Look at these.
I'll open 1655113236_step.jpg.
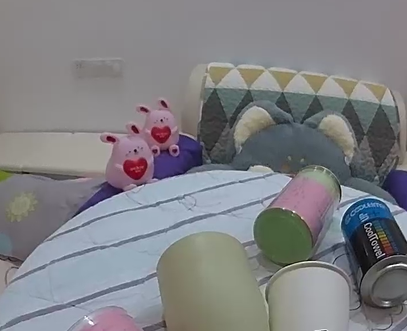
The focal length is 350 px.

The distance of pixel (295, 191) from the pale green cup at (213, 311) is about 7.5 inches.
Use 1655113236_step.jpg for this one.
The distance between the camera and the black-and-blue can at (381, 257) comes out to 11.0 inches.
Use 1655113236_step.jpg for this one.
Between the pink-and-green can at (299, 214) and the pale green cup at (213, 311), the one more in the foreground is the pale green cup.
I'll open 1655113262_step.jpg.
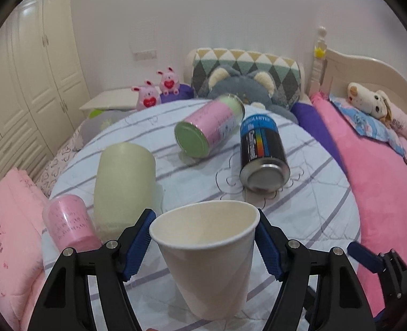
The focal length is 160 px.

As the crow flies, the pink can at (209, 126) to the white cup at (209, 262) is 7.5 inches.
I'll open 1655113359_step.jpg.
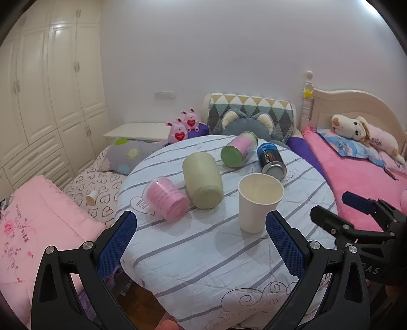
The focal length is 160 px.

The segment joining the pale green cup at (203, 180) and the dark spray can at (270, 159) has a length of 6.8 inches.
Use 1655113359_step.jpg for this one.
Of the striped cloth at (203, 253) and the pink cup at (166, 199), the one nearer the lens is the striped cloth.
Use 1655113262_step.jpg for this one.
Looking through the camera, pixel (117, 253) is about 2.6 inches away.
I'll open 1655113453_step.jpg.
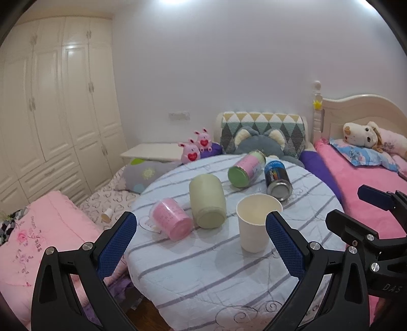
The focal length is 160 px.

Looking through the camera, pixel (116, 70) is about 60.9 inches away.
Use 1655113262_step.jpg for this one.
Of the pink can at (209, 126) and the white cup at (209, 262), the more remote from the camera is the pink can.
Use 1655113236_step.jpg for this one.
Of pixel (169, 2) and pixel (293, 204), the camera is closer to pixel (293, 204).
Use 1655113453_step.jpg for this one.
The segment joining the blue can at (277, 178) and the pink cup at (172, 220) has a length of 9.6 inches.
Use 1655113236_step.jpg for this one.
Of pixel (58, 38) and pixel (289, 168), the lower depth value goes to pixel (289, 168).
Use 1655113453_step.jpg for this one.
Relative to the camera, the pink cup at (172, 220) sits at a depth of 10.4 inches.
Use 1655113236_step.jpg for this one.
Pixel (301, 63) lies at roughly 47.3 inches from the camera.
